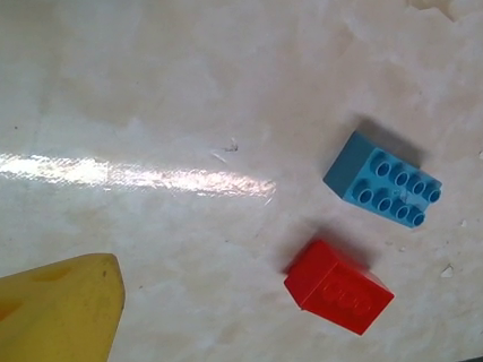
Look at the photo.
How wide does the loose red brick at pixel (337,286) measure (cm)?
roughly 3.5 centimeters
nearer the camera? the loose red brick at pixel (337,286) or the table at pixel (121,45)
Should be the table.
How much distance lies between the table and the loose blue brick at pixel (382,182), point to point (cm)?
Close to 14.0 centimeters.
